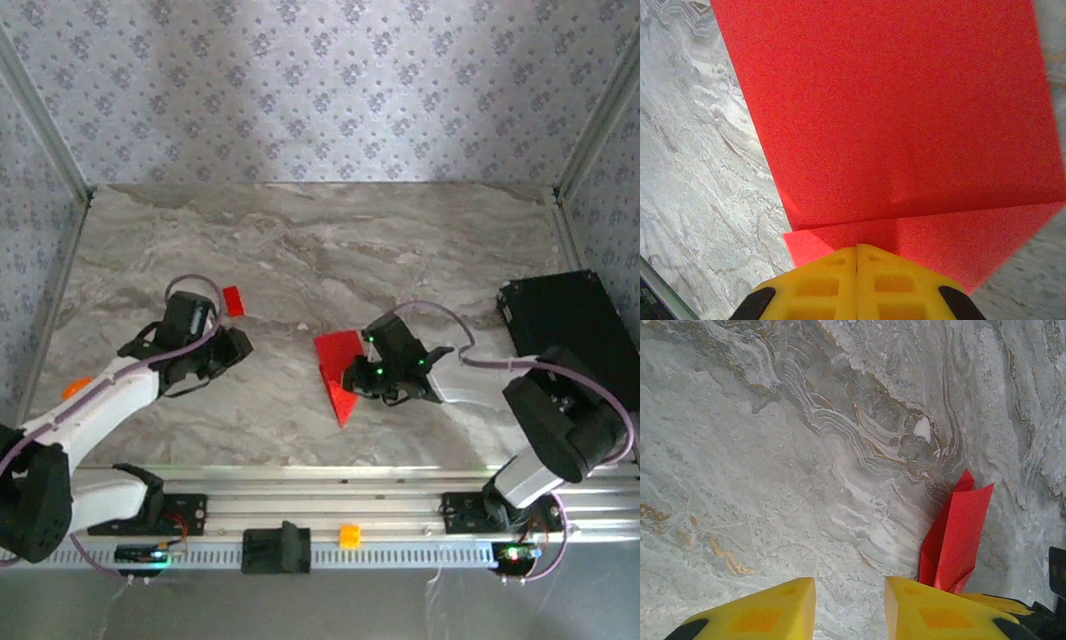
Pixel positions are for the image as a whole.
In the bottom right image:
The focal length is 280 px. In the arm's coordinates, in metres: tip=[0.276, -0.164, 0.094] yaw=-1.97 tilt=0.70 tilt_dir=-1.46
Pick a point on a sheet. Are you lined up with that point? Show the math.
Sheet: at (957, 531)
Where the gripper would land if lowered straight down: (765, 536)
Gap right in the image ≈ 0.173 m
Gap up in the image ≈ -0.024 m
Image right, in the arm's axes = (cos(yaw), sin(yaw)) = (cos(-1.97), sin(-1.97)) = (-0.389, -0.921)
Image up, in the arm's axes = (-sin(yaw), cos(yaw)) = (0.921, -0.389)
Move = gap right × image right + gap up × image up = 0.173 × (-0.389, -0.921) + (-0.024) × (0.921, -0.389) = (-0.089, -0.150) m
Target = tip + move = (0.276, -0.164) + (-0.089, -0.150) = (0.187, -0.314) m
Distance to move = √((-0.089)² + (-0.150)²) = 0.174 m
Lined up (within 0.02 m)? 0.174 ≥ 0.02, so no
